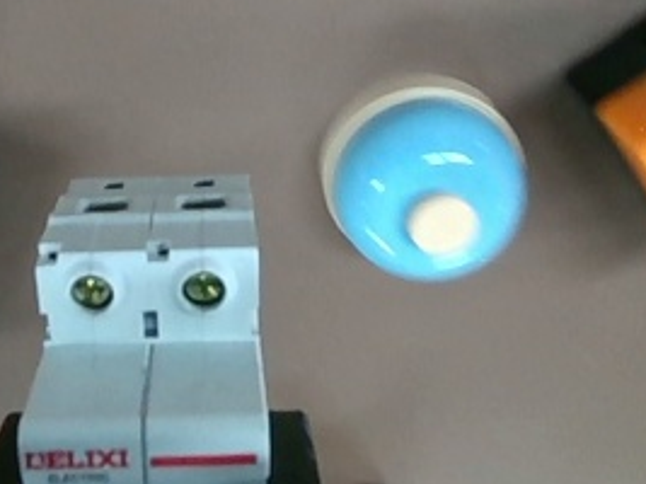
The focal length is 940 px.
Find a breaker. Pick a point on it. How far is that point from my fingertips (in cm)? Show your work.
Where the fingertips would meet: at (155, 460), depth: about 16.4 cm
Breaker: at (143, 441), depth: about 13.6 cm
Ahead = object depth - fingertip depth = 13.6 - 16.4 = -2.8 cm
Right of the fingertips: about 0.0 cm
Down from the fingertips: about -1.3 cm
Total distance = sqrt(ahead^2 + right^2 + down^2) = sqrt((-2.8)^2 + 0.0^2 + (-1.3)^2) = 3.1 cm
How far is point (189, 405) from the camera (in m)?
0.14
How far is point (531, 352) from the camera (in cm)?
33.9
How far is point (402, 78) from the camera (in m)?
0.30
